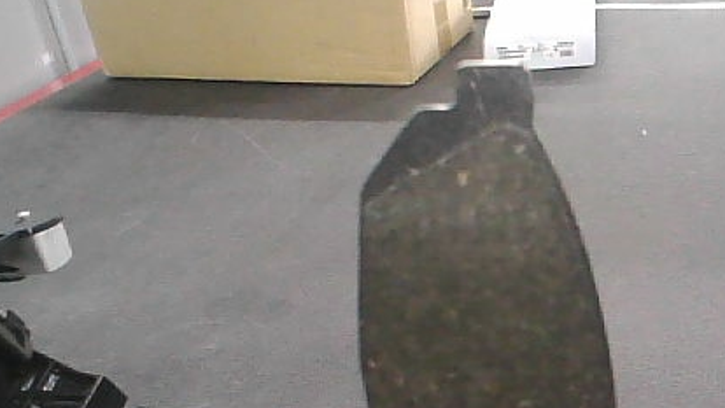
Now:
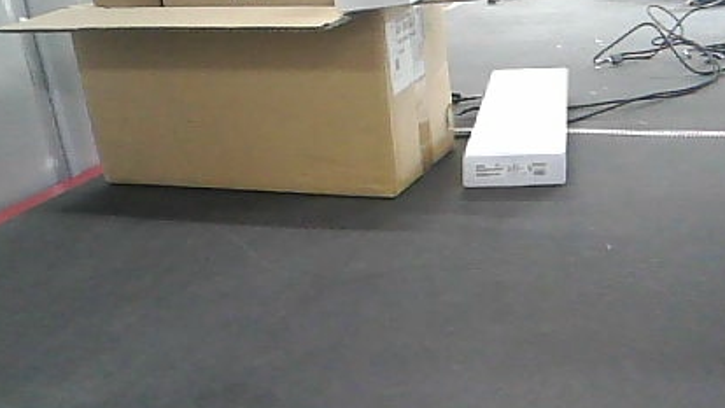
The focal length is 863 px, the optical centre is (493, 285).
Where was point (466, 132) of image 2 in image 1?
[485, 11]
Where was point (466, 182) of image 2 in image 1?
[488, 67]
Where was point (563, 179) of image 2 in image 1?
[592, 60]
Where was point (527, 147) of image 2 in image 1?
[553, 27]
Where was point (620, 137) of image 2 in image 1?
[653, 12]
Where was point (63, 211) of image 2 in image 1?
[63, 108]
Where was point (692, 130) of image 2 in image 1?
out of view
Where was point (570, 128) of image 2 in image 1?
[598, 4]
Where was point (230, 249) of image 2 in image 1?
[238, 145]
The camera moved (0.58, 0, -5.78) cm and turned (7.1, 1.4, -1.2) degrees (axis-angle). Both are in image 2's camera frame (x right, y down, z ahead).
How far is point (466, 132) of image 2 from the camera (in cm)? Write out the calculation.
In image 1: (485, 11)
Lens distortion: small
Without the rotation = (485, 11) rotated by (-7.1, -1.4, 1.2) degrees = (469, 124)
Disparity in y = 124 - 132 = -8 px, too small to triangulate
Depth by eye ≈ 141.1 cm
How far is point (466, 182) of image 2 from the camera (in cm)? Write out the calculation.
In image 1: (488, 67)
Lens distortion: small
Without the rotation = (488, 67) rotated by (-7.1, -1.4, 1.2) degrees = (471, 178)
Disparity in x = 471 - 466 = 5 px, too small to triangulate
Depth by eye ≈ 117.2 cm
